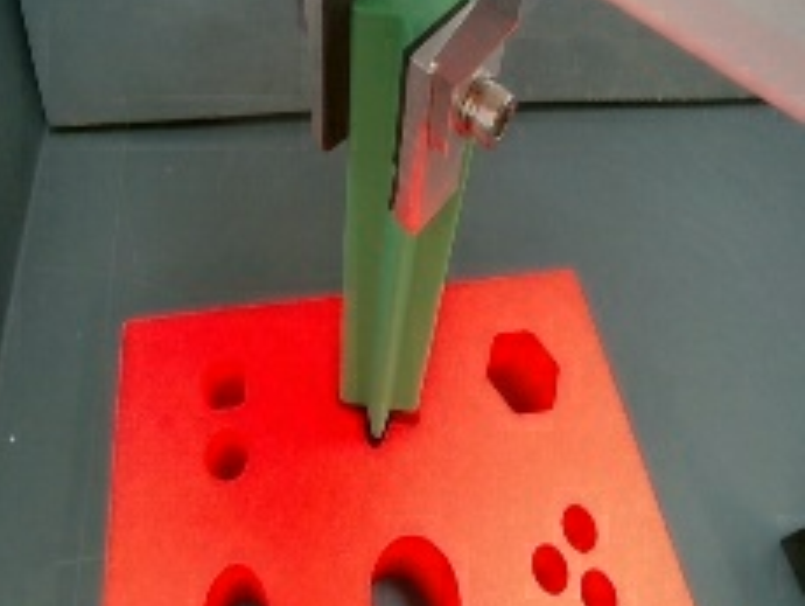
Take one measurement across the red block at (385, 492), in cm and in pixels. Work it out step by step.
Real size ≈ 23.1 cm
Edge pixels: (113, 492), (652, 492)
Apparent size = 652 − 113 = 539 px
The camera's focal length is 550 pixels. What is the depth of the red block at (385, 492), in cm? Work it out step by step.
Depth = focal length × real size / apparent size = 550 × 23.1 / 539 = 23.6 cm
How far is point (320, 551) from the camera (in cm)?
21.9
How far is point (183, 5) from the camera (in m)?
0.373
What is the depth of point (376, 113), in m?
0.139
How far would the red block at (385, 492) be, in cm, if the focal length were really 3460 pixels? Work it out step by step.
Depth = focal length × real size / apparent size = 3460 × 23.1 / 539 = 148.3 cm
